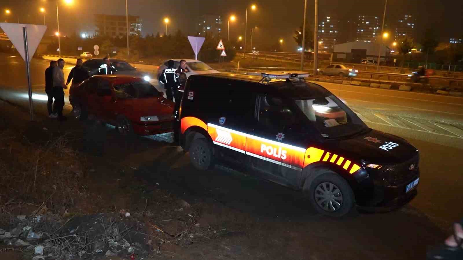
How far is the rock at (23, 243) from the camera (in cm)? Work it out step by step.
Edges: (14, 242), (30, 244)
True size ≈ 17.4 cm
Apparent size = sqrt((30 - 14)^2 + (244 - 242)^2) = 16 px
Focal length ≈ 380 px
Depth = focal length * true size / apparent size = 380 * 17.4 / 16 = 413.2 cm
